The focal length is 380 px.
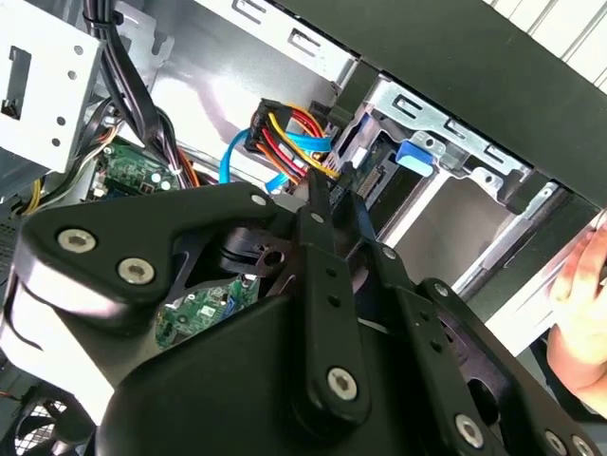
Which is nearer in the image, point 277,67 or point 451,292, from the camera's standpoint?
point 451,292

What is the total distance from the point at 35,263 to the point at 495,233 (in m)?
0.199

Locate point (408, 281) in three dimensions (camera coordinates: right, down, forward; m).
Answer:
(0.033, 0.017, 0.116)

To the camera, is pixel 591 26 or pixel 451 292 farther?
pixel 591 26

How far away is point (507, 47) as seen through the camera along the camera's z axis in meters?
0.134

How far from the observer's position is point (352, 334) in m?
0.077

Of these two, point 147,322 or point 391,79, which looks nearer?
point 147,322

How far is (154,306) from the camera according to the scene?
0.068m

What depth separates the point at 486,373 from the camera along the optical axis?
9.9 cm

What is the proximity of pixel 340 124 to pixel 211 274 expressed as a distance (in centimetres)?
7.9

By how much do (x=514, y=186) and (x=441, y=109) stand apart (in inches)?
2.12

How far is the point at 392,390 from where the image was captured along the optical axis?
7.9cm

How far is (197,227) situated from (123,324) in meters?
0.029

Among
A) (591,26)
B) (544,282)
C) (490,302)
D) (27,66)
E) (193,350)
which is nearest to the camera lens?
(193,350)

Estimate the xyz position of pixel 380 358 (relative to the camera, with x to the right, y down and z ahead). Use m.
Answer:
(0.018, 0.030, 0.085)

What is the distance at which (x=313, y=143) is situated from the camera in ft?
0.693

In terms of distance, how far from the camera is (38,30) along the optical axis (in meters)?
0.136

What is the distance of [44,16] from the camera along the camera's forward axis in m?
0.134

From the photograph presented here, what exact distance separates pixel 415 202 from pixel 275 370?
0.447ft

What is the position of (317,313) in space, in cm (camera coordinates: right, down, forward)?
(0.3, 1.8, 7.7)

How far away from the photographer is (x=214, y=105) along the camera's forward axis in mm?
309

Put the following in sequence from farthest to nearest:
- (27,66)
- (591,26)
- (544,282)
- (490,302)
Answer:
(544,282) → (591,26) → (490,302) → (27,66)

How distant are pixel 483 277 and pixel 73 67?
0.671 ft
